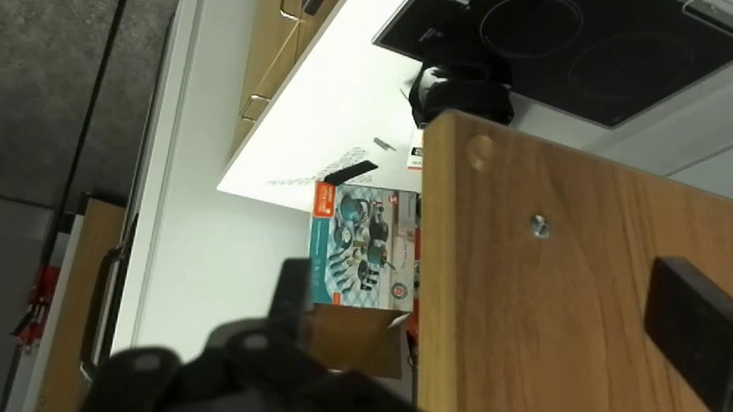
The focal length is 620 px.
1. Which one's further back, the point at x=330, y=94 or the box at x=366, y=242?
box at x=366, y=242
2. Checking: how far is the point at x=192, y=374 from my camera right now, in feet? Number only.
0.4
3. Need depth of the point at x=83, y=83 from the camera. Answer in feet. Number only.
9.7
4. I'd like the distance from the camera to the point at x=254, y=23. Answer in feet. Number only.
6.2
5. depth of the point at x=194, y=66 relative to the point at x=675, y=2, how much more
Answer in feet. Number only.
3.0
